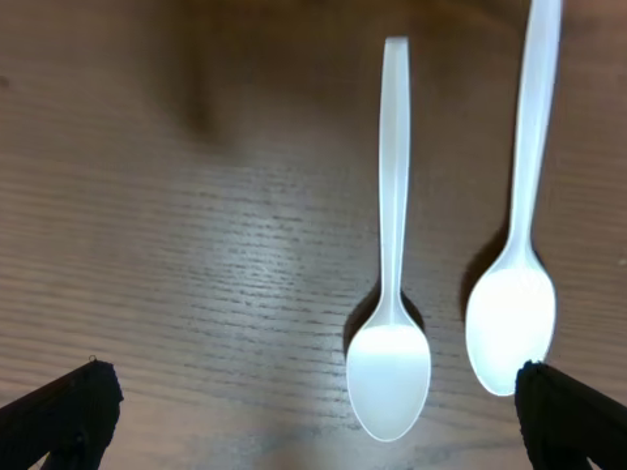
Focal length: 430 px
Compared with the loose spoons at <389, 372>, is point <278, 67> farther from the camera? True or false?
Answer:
False
